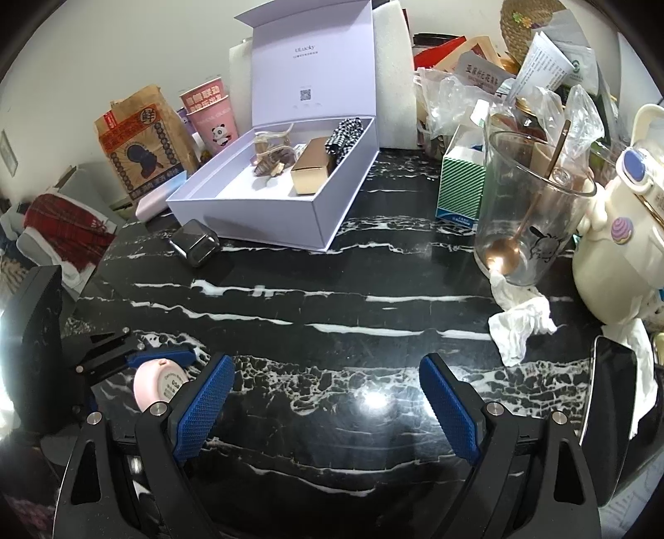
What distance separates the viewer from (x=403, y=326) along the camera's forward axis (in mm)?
182

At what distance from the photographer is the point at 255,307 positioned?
0.714 feet

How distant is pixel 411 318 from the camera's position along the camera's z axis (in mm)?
184

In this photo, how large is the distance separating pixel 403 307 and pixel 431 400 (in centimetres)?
10.1

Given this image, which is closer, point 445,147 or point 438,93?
point 438,93

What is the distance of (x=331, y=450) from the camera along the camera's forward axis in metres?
0.138

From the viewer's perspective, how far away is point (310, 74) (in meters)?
0.301

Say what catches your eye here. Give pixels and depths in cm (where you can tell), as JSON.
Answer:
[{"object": "table", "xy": [291, 257], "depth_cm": 24.6}, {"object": "round pink plastic case", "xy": [156, 384], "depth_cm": 13.6}, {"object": "open box", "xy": [266, 203], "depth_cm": 21.8}, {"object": "clear glass cup", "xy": [527, 207]}, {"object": "shiny copper-coloured metal spoon", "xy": [504, 253], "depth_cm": 15.6}]

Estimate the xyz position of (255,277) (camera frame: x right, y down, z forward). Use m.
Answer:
(-0.069, -0.005, 0.239)

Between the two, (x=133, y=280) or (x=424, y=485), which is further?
(x=133, y=280)

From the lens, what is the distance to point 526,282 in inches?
6.21

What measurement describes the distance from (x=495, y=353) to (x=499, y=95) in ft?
1.119

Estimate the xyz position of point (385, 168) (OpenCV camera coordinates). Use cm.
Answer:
(8.0, -15.5, 31.7)

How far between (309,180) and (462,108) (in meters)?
0.206

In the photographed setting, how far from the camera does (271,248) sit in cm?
26.0

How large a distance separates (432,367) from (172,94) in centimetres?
89.6

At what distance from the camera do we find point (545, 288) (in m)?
0.168
